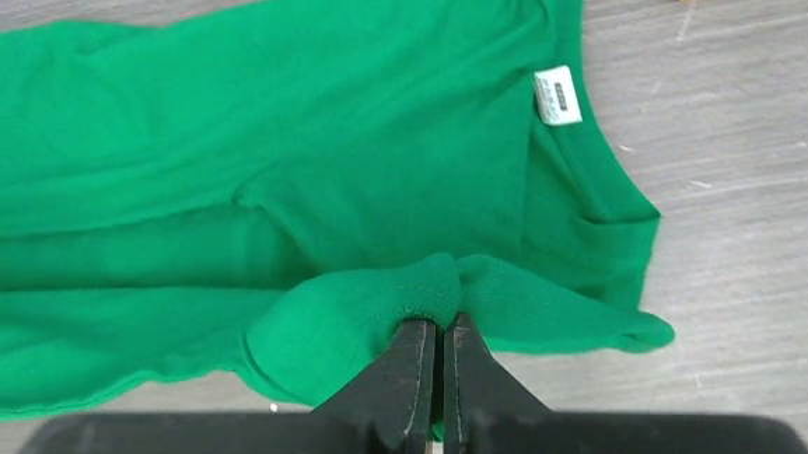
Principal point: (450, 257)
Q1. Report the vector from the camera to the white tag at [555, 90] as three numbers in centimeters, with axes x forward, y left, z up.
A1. (29.6, -5.7, 9.0)

